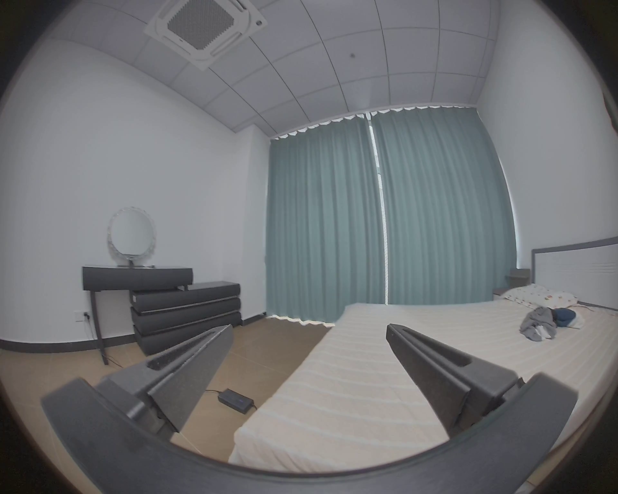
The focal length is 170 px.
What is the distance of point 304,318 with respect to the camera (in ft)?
7.032

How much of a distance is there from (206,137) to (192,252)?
5.206ft

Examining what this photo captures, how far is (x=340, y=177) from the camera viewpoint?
6.693 ft

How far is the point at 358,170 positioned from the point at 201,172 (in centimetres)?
202.3

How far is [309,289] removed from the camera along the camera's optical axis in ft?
7.032

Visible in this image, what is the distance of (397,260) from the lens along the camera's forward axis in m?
1.698

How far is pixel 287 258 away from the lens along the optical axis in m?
2.302

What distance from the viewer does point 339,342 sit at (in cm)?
78.7

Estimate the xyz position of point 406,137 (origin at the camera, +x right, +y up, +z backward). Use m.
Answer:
(1.246, 1.392, -1.690)

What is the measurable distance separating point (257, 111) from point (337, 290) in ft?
8.772

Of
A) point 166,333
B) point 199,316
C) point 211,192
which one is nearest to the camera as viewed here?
point 166,333

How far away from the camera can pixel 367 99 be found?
65.48 inches

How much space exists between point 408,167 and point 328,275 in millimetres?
1649

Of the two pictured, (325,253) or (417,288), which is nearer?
(417,288)

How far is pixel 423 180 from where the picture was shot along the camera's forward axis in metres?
1.599

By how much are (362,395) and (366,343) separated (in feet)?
1.254

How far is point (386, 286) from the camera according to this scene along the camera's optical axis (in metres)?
1.728

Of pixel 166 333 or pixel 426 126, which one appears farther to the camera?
pixel 426 126

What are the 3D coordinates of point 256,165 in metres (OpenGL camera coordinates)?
(-0.779, 1.239, -2.320)

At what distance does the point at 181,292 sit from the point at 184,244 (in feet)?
2.002

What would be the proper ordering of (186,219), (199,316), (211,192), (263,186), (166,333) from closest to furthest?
(166,333)
(199,316)
(186,219)
(211,192)
(263,186)

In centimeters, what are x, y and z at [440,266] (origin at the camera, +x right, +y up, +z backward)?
(141.8, -21.0, -149.4)
